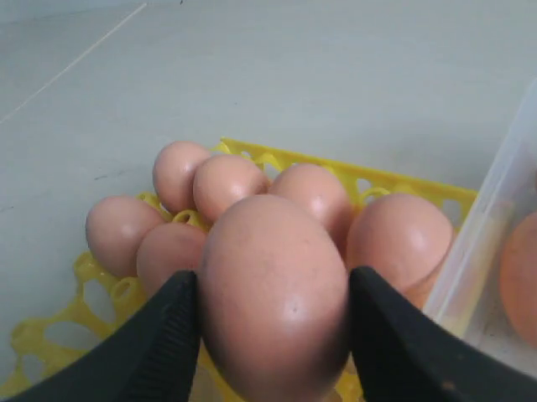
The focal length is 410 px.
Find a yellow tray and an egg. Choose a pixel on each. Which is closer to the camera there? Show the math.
Yellow tray: pixel (30, 341), depth ~ 21.9 cm
Egg: pixel (273, 288), depth ~ 9.6 cm
Compare the depths: 9.6 < 21.9
Answer: egg
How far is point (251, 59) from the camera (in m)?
0.446
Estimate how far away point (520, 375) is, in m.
0.066
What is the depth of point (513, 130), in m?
0.235
